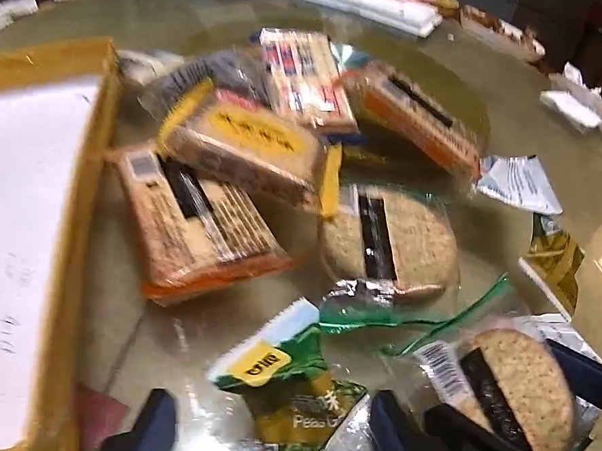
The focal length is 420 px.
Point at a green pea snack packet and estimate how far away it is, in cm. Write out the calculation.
Pixel: (297, 403)
Endpoints: (255, 333), (327, 441)
Apparent size = √((327 − 255)² + (441 − 333)²) = 130 px
Actual size ≈ 4.5 cm
Depth = focal length × actual size ÷ apparent size = 420 × 4.5 ÷ 130 = 14.5 cm
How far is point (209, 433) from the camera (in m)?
0.187
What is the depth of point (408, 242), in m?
0.205
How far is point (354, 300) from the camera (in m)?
0.185
